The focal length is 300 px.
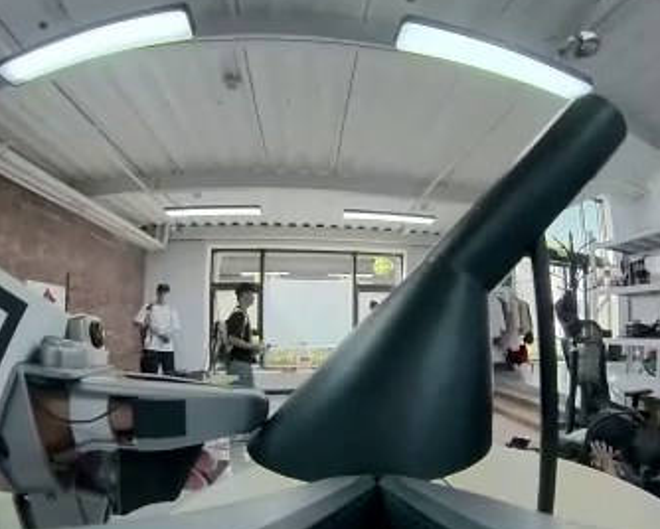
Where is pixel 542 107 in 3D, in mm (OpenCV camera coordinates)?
(1363, -1148, 1686)

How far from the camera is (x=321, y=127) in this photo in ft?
7.440

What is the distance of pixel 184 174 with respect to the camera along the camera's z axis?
9.482 feet

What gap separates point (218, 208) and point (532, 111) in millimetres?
2792

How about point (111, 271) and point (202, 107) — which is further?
point (111, 271)

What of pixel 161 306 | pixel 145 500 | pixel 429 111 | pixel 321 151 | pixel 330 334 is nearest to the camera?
pixel 145 500

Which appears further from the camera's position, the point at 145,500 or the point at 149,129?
the point at 149,129

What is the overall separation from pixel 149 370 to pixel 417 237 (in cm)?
367.7

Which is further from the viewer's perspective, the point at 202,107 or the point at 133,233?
the point at 133,233

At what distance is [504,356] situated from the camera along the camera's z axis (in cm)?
391.7

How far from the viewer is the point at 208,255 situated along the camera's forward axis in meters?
3.942

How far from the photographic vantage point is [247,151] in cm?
258.2

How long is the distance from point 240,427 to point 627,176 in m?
3.267

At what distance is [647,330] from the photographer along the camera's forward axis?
1382 millimetres

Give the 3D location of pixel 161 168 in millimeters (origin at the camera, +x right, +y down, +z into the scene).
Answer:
(-1607, -953, 2782)

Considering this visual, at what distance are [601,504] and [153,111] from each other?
9.412 ft

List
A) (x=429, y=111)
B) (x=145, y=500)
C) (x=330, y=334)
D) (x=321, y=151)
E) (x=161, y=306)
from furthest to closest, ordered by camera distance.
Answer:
(x=330, y=334) > (x=161, y=306) > (x=321, y=151) > (x=429, y=111) > (x=145, y=500)

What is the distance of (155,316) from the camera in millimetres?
3186

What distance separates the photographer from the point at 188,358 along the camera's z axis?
3.740m

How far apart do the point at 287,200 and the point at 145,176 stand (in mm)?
1482

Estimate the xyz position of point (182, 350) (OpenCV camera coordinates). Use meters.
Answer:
(-1.992, 1.062, 3.753)

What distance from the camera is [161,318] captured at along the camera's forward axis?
321.3cm

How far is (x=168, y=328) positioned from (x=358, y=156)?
271.2 centimetres
